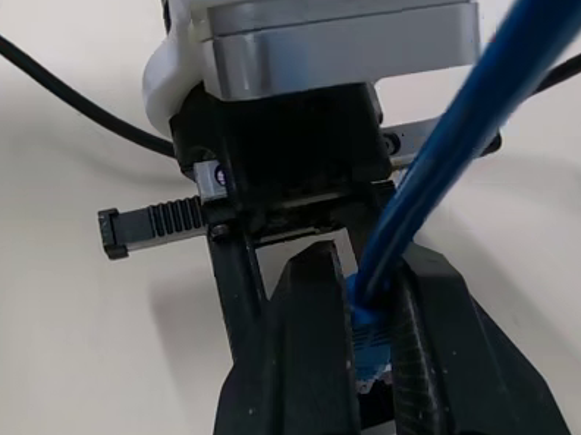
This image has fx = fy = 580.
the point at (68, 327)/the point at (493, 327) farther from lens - the point at (68, 327)
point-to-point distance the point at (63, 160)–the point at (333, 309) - 19.5 cm
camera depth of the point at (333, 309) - 7.3 cm
